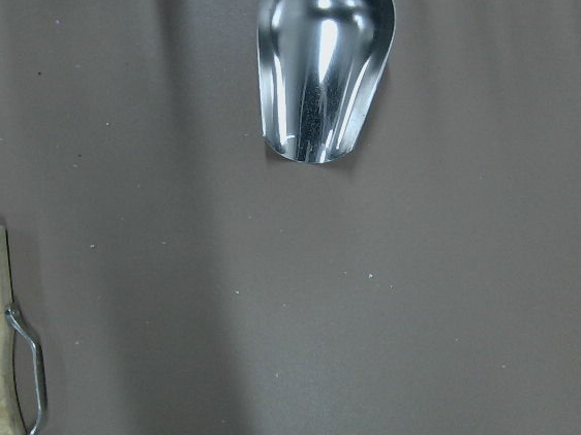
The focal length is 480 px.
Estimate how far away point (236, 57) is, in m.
0.378
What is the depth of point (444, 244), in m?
0.368
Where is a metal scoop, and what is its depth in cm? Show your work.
Pixel: (327, 10)
Edge pixels: (258, 51), (389, 51)
Size in pixels = 389 − 258 = 131 px
Physical size ≈ 9.3 cm
Depth = focal length × physical size / size in pixels = 480 × 9.3 / 131 = 34.1 cm
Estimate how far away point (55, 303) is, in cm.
37.2
